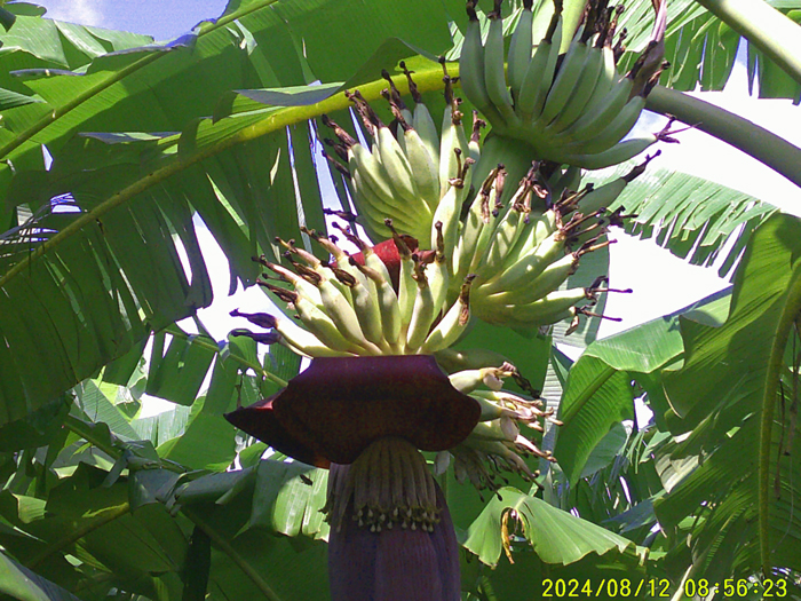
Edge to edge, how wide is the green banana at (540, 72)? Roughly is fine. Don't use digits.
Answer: three centimetres
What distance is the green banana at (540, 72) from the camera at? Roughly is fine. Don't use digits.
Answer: one hundred eleven centimetres
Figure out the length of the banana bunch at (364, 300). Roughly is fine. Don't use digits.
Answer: twenty centimetres
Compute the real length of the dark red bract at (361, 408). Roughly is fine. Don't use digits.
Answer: twenty centimetres
